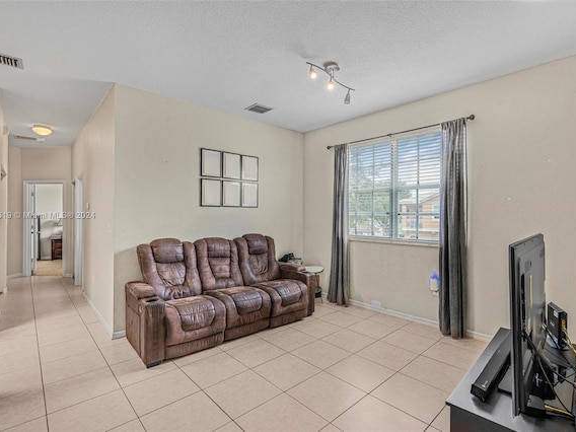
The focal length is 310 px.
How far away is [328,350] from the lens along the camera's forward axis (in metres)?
3.16

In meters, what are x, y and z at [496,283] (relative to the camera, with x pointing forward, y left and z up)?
(3.28, -2.22, -0.72)

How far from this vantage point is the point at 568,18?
7.51ft

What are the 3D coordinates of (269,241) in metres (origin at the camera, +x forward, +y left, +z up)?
(4.65, 0.28, -0.39)

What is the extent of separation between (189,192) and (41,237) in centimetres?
821

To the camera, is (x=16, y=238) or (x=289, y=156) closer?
(x=289, y=156)

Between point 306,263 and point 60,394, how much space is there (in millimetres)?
3699

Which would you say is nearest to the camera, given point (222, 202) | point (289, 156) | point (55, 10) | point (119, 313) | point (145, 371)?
point (55, 10)

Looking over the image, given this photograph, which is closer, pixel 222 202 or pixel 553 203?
pixel 553 203

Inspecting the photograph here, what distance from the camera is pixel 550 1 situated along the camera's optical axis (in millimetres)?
2110

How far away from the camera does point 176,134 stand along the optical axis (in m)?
3.97

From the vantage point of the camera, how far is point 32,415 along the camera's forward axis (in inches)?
84.5

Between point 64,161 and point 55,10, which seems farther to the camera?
point 64,161

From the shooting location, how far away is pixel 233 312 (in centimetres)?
332

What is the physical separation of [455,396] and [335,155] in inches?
159

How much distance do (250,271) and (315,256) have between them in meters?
1.38

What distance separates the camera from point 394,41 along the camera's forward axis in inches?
102

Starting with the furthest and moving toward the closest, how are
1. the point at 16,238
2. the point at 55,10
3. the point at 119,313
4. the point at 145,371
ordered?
the point at 16,238
the point at 119,313
the point at 145,371
the point at 55,10

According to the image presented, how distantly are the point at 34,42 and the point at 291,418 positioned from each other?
362cm

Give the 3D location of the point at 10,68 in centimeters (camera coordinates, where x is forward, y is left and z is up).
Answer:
(312, 278, 148)

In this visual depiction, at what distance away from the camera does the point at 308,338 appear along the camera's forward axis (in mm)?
3469

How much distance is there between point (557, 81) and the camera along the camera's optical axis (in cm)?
290

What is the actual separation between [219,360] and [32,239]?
20.6ft
